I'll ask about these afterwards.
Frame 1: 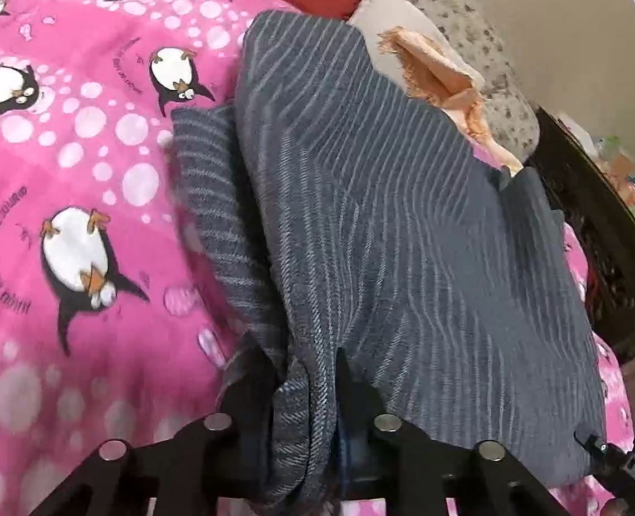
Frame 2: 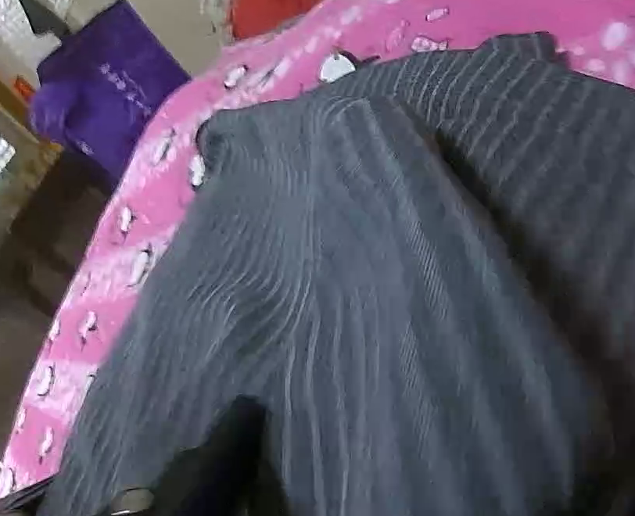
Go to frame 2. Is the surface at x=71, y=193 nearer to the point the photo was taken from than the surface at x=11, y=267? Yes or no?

yes

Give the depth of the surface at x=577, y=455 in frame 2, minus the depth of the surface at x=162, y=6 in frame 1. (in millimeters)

-119mm

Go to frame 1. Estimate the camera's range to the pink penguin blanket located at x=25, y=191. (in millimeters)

101mm

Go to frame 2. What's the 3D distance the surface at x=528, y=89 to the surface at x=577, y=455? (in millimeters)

114mm

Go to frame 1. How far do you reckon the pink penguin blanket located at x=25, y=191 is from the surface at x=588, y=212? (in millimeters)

1306mm

